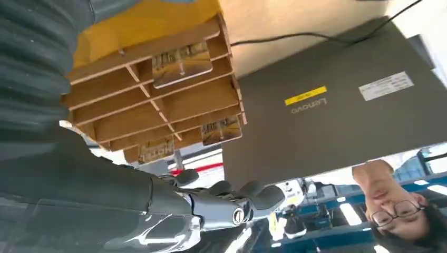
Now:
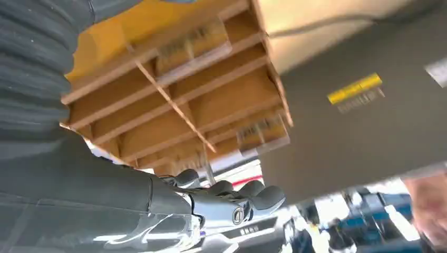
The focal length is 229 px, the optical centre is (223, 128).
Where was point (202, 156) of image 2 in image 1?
[171, 143]
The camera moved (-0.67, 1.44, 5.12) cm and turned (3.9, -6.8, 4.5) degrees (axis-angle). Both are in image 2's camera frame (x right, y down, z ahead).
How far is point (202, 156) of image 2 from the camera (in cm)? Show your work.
Same point in image 1: (171, 143)
Lens distortion: small
With the camera's turn undone = (171, 143) rotated by (-3.9, 6.8, -4.5) degrees = (201, 161)
Parallax in y = 161 - 156 = 5 px, too small to triangulate
Estimated depth ≈ 27.1 cm
